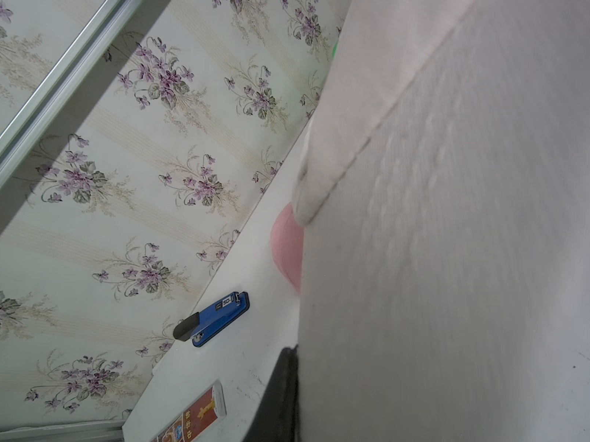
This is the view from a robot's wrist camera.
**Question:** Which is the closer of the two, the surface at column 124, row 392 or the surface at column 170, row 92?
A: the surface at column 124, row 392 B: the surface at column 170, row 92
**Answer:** B

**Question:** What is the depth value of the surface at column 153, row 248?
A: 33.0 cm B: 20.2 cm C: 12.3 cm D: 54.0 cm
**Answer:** D

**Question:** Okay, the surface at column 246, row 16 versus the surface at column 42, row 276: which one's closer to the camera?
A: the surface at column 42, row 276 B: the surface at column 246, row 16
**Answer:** A

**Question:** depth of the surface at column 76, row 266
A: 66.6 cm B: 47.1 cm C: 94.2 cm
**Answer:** B

